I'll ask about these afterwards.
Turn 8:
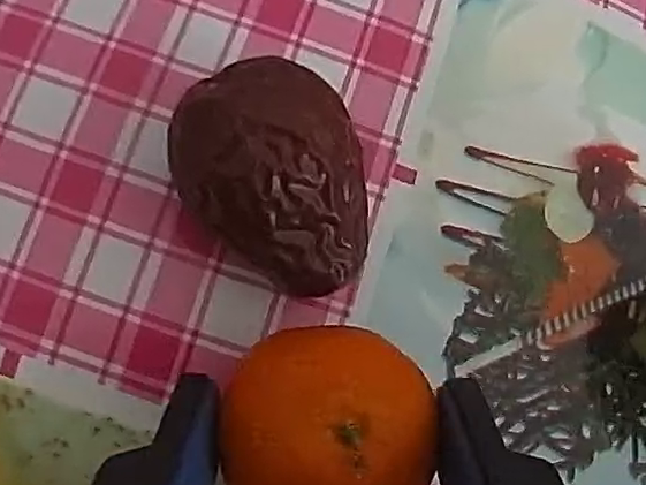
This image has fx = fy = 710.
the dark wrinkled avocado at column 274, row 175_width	3cm
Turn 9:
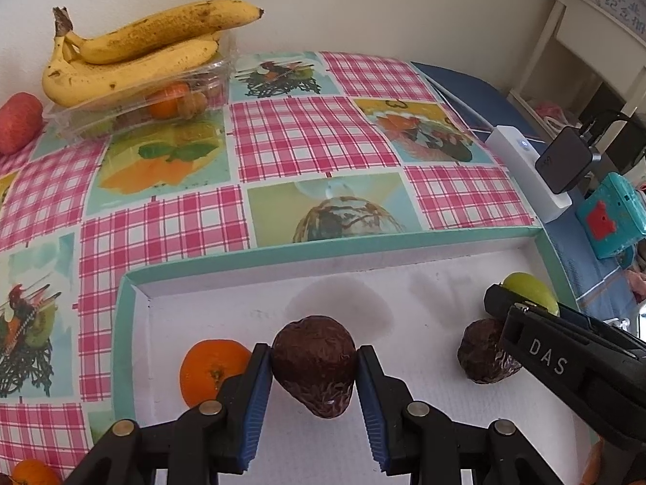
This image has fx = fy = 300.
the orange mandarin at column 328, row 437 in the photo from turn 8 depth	10cm
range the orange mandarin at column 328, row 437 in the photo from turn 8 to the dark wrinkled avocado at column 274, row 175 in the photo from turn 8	4cm
